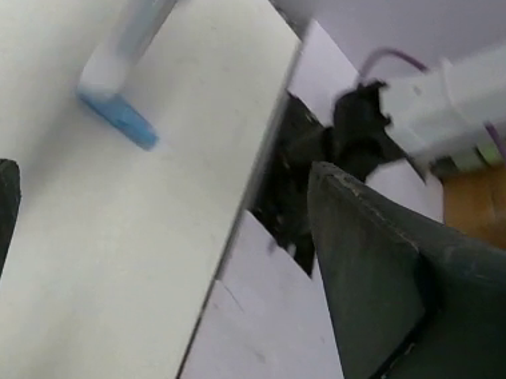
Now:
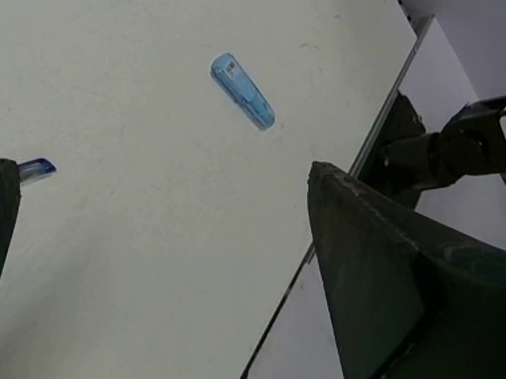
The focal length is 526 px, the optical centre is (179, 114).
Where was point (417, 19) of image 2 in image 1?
[297, 22]
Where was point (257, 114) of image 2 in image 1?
[138, 135]
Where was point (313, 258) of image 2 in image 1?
[224, 273]
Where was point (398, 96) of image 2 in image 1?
[290, 98]
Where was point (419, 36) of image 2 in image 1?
[303, 39]
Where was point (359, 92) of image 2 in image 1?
[248, 99]
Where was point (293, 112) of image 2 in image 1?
[179, 128]
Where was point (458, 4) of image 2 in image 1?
[332, 2]
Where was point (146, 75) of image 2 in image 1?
[5, 112]
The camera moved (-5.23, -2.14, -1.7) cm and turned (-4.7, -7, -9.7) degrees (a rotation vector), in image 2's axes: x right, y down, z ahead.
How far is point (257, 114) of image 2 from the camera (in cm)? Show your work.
In image 1: (138, 135)
Lens distortion: small
Without the rotation = (138, 135) rotated by (4.7, 7, 9.7) degrees = (203, 90)
Shift in x = 203 - 257 = -54 px
Pixels from centre = 203 - 179 = 24 px
Depth = (focal length · move right - pixels from centre · move ahead) / shift = (526 · (-5.23) - 24 · (-1.7)) / (-54) = (-2750.98 - (-40.8)) / (-54) = -2710.18 / (-54) = 50.2 cm
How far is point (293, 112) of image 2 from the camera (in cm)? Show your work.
In image 1: (179, 128)
Lens distortion: small
Without the rotation = (179, 128) rotated by (4.7, 7, 9.7) degrees = (245, 90)
Shift in x = 245 - 293 = -48 px
Pixels from centre = 245 - 179 = 66 px
Depth = (focal length · move right - pixels from centre · move ahead) / shift = (526 · (-5.23) - 66 · (-1.7)) / (-48) = (-2750.98 - (-112.2)) / (-48) = -2638.78 / (-48) = 55.0 cm
